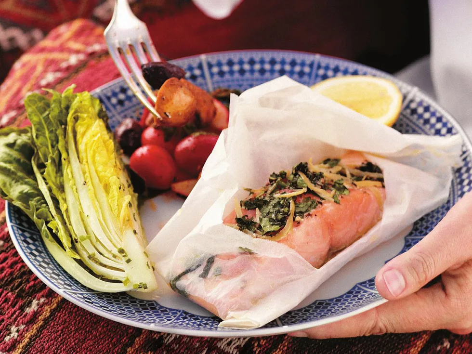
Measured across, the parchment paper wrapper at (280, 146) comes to 5 inches.
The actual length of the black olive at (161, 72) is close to 1 inch.
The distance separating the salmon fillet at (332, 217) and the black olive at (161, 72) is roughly 6 inches.
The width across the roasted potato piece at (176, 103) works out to 1 inch.
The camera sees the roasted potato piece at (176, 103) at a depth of 17 inches.
